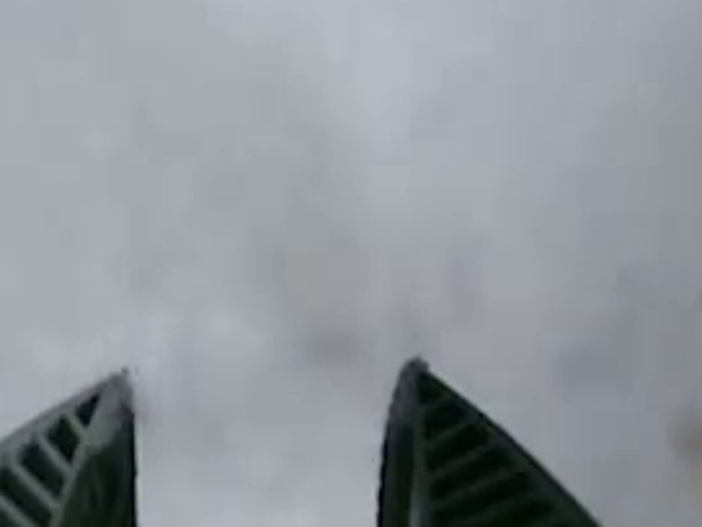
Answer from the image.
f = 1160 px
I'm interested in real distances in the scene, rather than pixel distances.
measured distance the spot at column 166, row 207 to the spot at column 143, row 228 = 4 millimeters
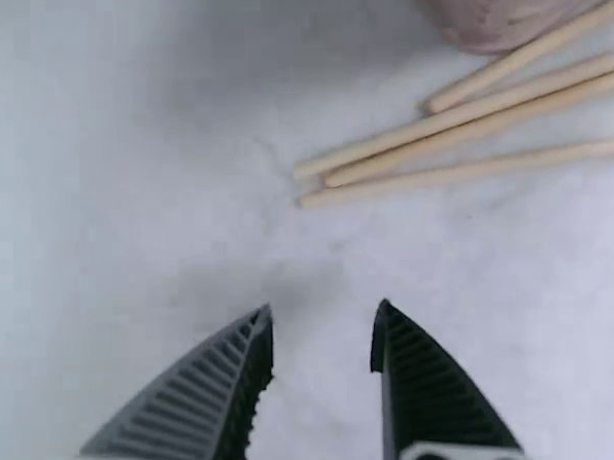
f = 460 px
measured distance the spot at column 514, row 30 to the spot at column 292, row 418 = 168 millimeters
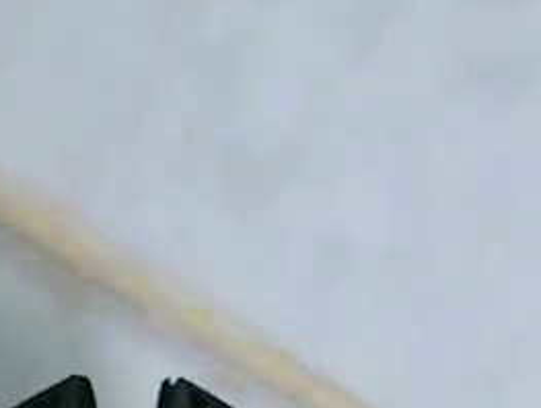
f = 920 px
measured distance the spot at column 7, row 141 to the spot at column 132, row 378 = 48 millimeters
